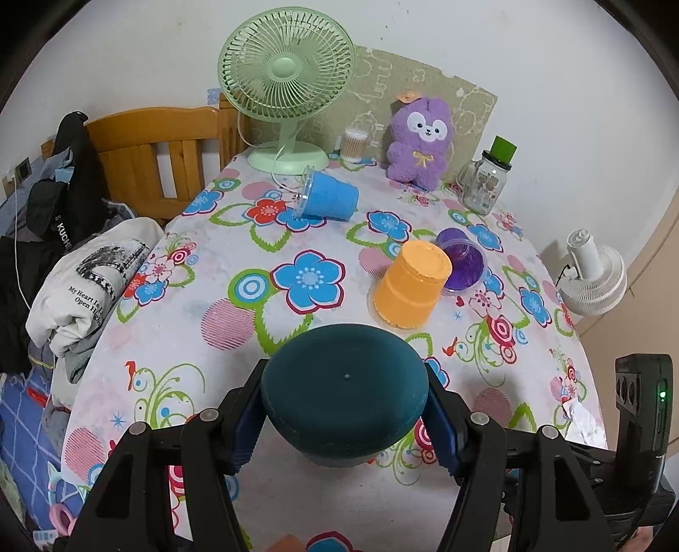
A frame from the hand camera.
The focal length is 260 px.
The estimated depth of the purple cup at column 463, row 259 from the camera is 33 cm.
The depth of the teal cup at column 344, row 395 is 9 cm.
The estimated depth of the wooden chair at column 157, row 149 from the camera is 52 cm.
